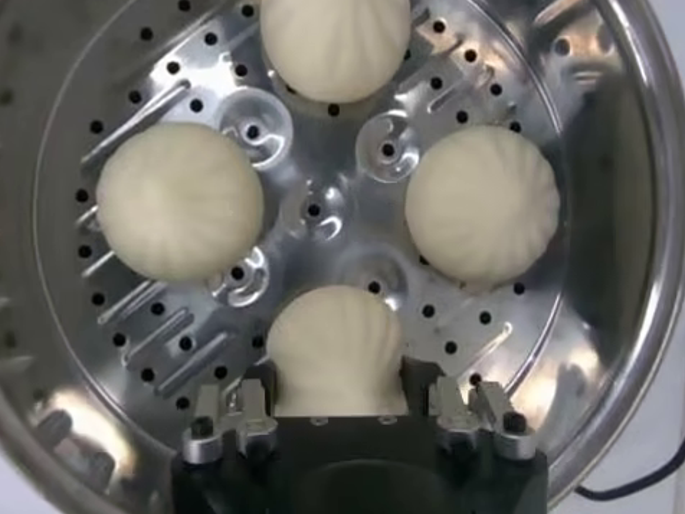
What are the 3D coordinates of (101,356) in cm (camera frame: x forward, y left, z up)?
(23.1, 12.1, -5.0)

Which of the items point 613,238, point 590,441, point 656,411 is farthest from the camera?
point 656,411

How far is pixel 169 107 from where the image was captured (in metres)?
0.241

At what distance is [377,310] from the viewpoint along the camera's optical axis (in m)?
0.232

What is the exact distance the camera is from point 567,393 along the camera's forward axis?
0.217 m

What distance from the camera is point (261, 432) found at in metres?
0.146

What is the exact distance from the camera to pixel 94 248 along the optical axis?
0.235m

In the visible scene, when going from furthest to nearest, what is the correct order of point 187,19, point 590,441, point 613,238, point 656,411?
point 656,411 → point 187,19 → point 613,238 → point 590,441

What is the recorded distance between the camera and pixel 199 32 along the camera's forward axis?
0.799 ft

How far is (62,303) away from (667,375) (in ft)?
1.540

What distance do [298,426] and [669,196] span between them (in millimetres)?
170

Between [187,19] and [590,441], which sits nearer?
[590,441]

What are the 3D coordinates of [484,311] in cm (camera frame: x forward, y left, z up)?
(26.0, -7.6, -3.0)

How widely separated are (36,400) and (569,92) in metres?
0.275

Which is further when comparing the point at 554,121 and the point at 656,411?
the point at 656,411

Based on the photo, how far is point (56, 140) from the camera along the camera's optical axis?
0.231m

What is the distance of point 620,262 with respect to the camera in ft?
0.690

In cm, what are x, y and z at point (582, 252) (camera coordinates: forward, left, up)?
(23.7, -11.7, 0.2)

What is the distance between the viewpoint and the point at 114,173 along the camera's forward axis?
0.201 metres

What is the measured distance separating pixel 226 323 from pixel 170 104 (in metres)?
0.117

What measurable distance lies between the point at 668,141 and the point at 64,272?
0.277 meters

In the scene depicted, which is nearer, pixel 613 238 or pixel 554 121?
pixel 613 238

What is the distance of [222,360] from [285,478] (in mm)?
116
